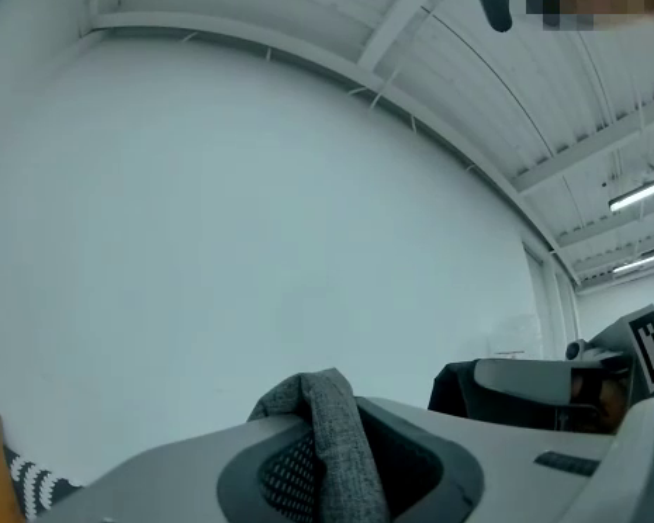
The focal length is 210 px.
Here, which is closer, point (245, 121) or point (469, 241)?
point (245, 121)

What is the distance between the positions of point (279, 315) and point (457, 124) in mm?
1871

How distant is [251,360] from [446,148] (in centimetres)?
203.5

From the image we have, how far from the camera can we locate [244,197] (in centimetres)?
68.3

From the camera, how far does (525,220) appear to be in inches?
80.85

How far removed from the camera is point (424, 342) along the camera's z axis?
74.9 centimetres

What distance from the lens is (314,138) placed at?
926 millimetres

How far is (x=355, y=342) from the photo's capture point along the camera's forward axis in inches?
25.37

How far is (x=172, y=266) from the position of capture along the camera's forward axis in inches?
20.57

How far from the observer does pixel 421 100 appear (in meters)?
1.27

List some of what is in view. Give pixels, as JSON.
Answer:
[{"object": "grey woven strap", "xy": [341, 468]}]

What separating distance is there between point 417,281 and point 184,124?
1.13 m

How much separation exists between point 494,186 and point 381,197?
1759 millimetres

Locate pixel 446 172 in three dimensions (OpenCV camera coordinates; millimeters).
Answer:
(858, -682, 1380)

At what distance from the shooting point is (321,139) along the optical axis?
94.2 centimetres

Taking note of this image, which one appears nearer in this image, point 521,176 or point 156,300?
point 156,300

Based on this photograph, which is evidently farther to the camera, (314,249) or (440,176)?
(440,176)

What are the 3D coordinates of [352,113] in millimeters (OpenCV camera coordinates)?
(131, -890, 1147)
